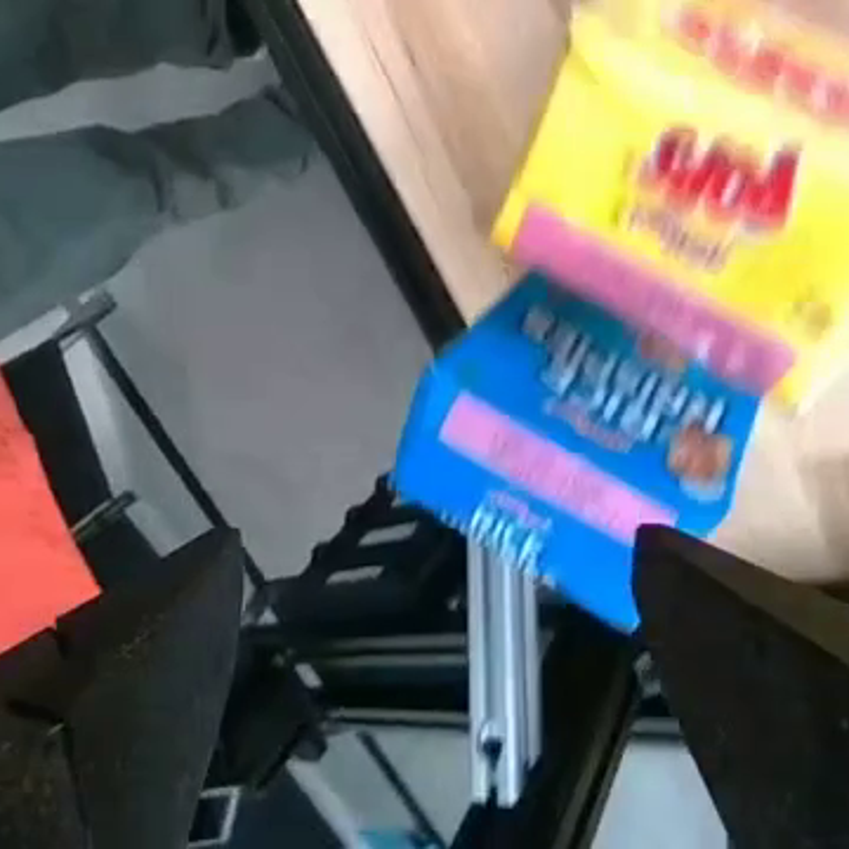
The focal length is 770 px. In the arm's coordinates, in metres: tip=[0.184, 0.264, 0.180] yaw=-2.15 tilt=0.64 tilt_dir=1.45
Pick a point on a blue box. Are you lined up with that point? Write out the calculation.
Blue box: pixel (576, 437)
Going straight down, the gripper lands at: (742, 193)
Offset right in the picture ≈ -0.005 m
Offset up in the picture ≈ -0.026 m
Picture right, in the arm's axes = (cos(yaw), sin(yaw)) = (cos(-2.15), sin(-2.15)) = (-0.547, -0.837)
Picture up, in the arm's axes = (-sin(yaw), cos(yaw)) = (0.837, -0.547)
Move = offset right · picture right + offset up · picture up = -0.005 · (-0.547, -0.837) + (-0.026) · (0.837, -0.547) = (-0.019, 0.018) m
New position = tip + move = (0.184, 0.264) + (-0.019, 0.018) = (0.165, 0.282) m
Distance to move = √((-0.019)² + 0.018²) = 0.026 m
Lined up (within 0.02 m)? 0.026 ≥ 0.02, so no
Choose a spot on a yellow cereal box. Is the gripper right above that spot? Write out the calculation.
Yellow cereal box: pixel (744, 199)
Going straight down, the gripper lands at: (742, 193)
Offset right in the picture ≈ 0.017 m
Offset up in the picture ≈ 0.036 m
Picture right, in the arm's axes = (cos(yaw), sin(yaw)) = (cos(-2.15), sin(-2.15)) = (-0.547, -0.837)
Picture up, in the arm's axes = (-sin(yaw), cos(yaw)) = (0.837, -0.547)
Move = offset right · picture right + offset up · picture up = 0.017 · (-0.547, -0.837) + 0.036 · (0.837, -0.547) = (0.021, -0.034) m
New position = tip + move = (0.184, 0.264) + (0.021, -0.034) = (0.205, 0.230) m
Distance to move = √(0.021² + (-0.034)²) = 0.040 m
Lined up (within 0.02 m)? 0.040 ≥ 0.02, so no
